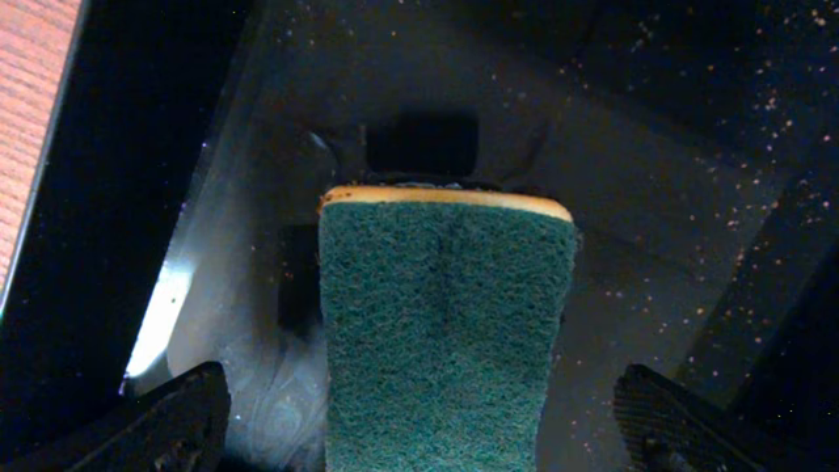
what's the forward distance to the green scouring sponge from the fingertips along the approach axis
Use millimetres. The green scouring sponge: 8 mm.
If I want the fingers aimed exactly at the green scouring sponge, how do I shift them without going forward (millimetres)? Go 7 mm right and 6 mm up.
